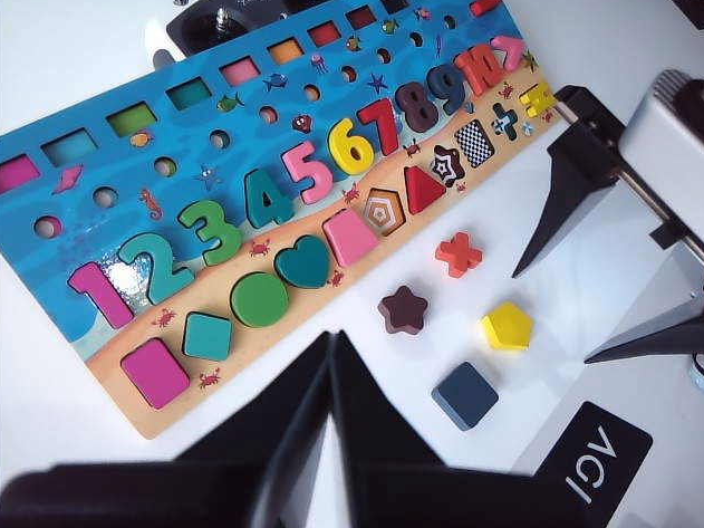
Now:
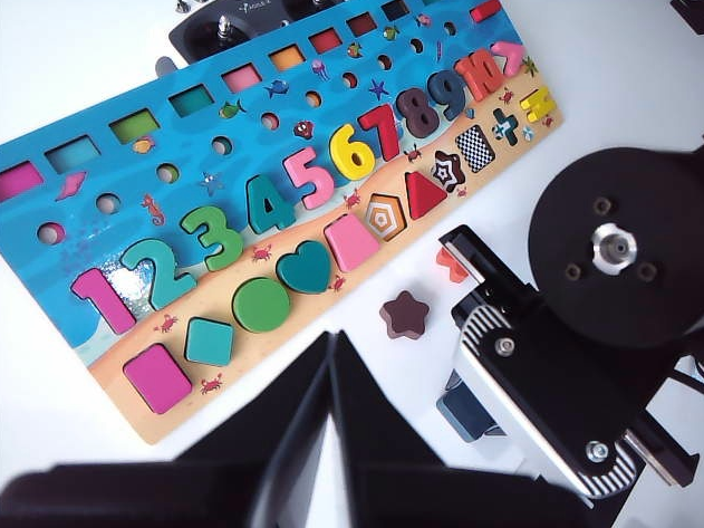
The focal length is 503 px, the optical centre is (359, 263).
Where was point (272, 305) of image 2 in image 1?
[270, 299]
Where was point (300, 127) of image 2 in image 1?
[299, 121]
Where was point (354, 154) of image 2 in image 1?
[352, 148]
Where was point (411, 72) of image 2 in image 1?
[410, 65]
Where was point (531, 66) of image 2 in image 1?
[531, 60]
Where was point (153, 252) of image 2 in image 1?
[150, 246]
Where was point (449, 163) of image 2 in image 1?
[448, 158]
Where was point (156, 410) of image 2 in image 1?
[154, 404]
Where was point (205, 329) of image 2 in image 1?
[203, 324]
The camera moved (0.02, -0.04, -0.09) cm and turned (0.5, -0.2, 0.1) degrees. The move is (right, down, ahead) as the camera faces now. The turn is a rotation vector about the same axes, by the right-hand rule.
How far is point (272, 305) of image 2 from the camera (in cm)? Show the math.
Match in image 1: (270, 299)
Lens distortion: small
Without the rotation = (270, 299) rotated by (-0.5, 0.2, -0.1) degrees = (272, 304)
Parallax in y = 304 - 305 = -1 px, too small to triangulate
Depth ≈ 31.7 cm
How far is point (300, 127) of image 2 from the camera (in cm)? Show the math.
Match in image 1: (299, 121)
Lens distortion: small
Without the rotation = (299, 121) rotated by (-0.5, 0.2, -0.1) degrees = (301, 126)
Parallax in x = 301 - 300 = 1 px, too small to triangulate
Depth ≈ 34.9 cm
